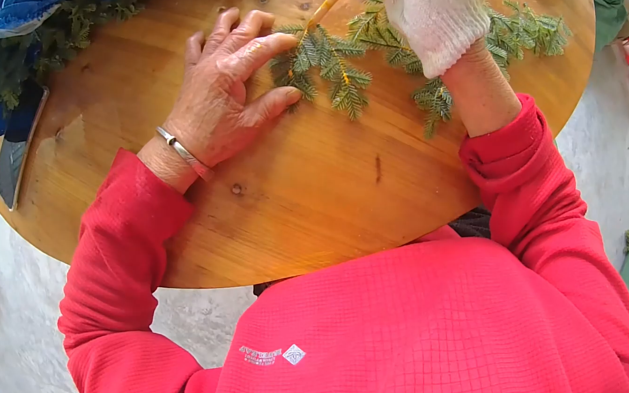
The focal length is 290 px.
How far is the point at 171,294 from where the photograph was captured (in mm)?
975

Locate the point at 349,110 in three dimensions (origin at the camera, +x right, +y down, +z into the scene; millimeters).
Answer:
(28, -71, 230)

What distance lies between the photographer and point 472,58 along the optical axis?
0.152 metres

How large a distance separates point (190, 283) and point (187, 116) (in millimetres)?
150

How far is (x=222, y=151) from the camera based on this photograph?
19.6cm

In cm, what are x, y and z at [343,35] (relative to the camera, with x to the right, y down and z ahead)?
(2.4, -14.5, 23.0)

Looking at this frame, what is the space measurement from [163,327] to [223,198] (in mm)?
1057

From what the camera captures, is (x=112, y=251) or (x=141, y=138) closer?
(x=112, y=251)

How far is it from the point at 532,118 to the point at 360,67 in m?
0.154

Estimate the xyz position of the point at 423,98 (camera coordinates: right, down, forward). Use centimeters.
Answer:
(9.3, -8.4, 22.5)

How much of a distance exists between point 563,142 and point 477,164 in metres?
1.283

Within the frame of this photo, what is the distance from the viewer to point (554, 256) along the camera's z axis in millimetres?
173

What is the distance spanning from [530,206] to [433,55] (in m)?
0.146

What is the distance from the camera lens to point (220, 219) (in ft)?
0.795

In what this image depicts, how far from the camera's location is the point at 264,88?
0.780 feet

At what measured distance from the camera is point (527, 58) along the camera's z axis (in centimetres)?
23.6

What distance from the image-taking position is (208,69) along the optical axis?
17.6 centimetres

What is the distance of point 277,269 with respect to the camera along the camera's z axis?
0.804 feet

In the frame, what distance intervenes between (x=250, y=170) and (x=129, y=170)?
10.2 centimetres
